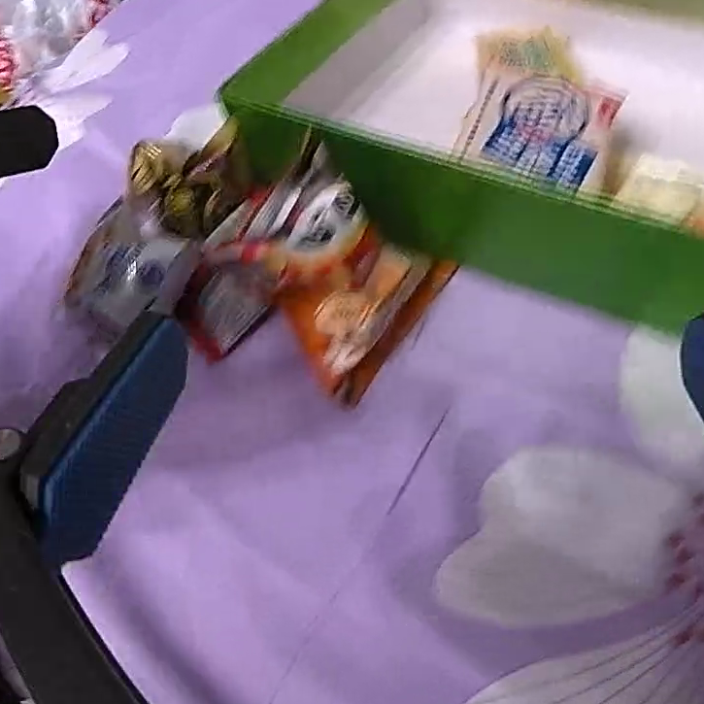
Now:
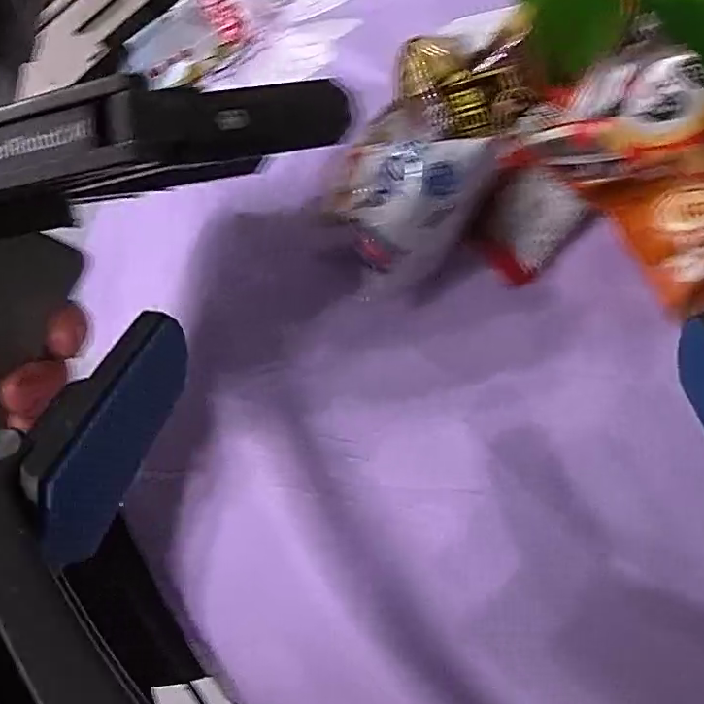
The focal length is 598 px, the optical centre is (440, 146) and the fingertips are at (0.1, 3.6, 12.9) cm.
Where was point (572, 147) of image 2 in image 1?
[243, 262]
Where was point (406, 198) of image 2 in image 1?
[124, 290]
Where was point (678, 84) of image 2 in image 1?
[330, 218]
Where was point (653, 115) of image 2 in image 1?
[310, 240]
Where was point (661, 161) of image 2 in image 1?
[315, 278]
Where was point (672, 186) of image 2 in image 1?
[330, 293]
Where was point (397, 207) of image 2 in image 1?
[117, 297]
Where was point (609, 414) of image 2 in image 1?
[280, 473]
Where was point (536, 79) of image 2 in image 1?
[240, 182]
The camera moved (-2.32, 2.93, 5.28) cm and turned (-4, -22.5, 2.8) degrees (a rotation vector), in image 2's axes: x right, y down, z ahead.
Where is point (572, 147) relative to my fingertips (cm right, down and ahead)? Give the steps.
In image 1: (243, 262)
Lens distortion: too large to triangulate
Depth ≈ 17.4 cm
Right of the camera = (x − centre x) × depth / focal length = (572 − 440) × 17.4 / 598 = 3.8 cm
Down from the camera = (y − centre y) × depth / focal length = (147 − 146) × 17.4 / 598 = 0.0 cm
From the fingertips = (right, down, depth) − fingertips = (3.8, 0.0, 17.4) − (0.1, 3.6, 12.9) = (3.7, -3.6, 4.5) cm
Between the fingers? no
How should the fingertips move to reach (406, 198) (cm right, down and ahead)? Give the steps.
In image 1: (124, 290)
Lens distortion: too large to triangulate
Depth ≈ 20.0 cm
Right of the camera = (x − centre x) × depth / focal length = (406 − 440) × 20.0 / 598 = -1.1 cm
Down from the camera = (y − centre y) × depth / focal length = (198 − 146) × 20.0 / 598 = 1.7 cm
From the fingertips = (right, down, depth) − fingertips = (-1.1, 1.7, 20.0) − (0.1, 3.6, 12.9) = (-1.2, -1.9, 7.1) cm
Between the fingers? no
